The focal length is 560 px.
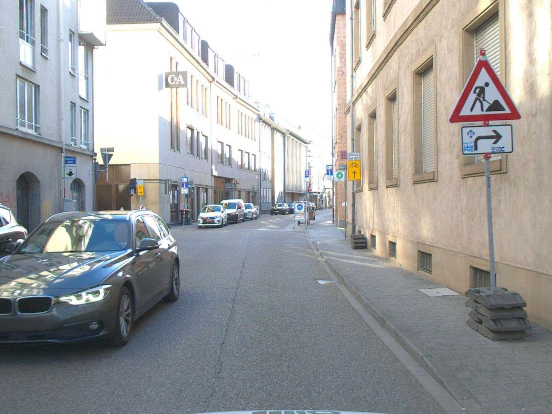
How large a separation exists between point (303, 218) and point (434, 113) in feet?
79.1

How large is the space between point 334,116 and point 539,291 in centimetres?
3381

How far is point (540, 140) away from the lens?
6.52 m

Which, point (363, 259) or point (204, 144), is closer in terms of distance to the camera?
point (363, 259)

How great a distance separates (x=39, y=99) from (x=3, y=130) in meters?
3.03

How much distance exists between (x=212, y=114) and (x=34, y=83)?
108ft

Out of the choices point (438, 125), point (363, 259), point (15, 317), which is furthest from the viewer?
point (363, 259)

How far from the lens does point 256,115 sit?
6856 cm

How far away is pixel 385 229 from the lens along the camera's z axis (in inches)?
600

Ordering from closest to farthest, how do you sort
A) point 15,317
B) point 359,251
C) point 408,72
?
point 15,317 → point 408,72 → point 359,251

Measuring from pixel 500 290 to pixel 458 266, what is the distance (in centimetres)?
167

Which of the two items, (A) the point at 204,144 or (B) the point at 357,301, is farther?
(A) the point at 204,144

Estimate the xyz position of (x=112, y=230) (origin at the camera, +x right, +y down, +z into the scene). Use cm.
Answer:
(-271, 38, 919)

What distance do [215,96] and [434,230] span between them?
42.9 meters

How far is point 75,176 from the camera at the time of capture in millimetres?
19272

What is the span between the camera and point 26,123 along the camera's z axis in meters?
17.0

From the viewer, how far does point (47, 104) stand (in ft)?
61.3

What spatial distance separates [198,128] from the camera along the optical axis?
45.4 meters

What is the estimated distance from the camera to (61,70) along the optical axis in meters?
19.9

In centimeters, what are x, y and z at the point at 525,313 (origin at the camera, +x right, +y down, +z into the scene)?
(306, 124, 689)

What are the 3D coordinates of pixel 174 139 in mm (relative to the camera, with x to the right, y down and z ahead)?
(-7056, -4455, 38463)

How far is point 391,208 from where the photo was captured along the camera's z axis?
1436cm
